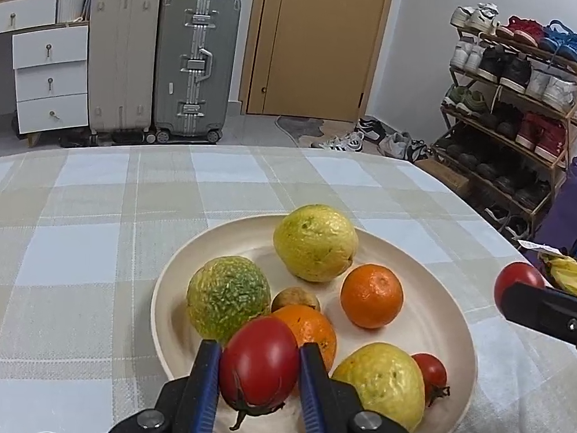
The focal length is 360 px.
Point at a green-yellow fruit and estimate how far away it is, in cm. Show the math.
Location: (228, 296)
Edge pixels: (190, 322), (261, 270)
Size in pixels = √((261 − 190)² + (322 − 270)²) = 88 px
Physical size ≈ 4.5 cm
Distance = focal length × physical size / size in pixels = 360 × 4.5 / 88 = 18.4 cm
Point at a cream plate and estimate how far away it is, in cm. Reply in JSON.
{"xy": [448, 313], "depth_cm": 22.0}
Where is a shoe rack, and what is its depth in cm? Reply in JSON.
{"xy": [516, 87], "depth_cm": 98.8}
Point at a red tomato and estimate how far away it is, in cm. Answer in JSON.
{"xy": [260, 366], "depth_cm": 10.7}
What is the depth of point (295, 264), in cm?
23.0
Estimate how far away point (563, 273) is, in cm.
59.2
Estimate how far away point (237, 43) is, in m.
1.775
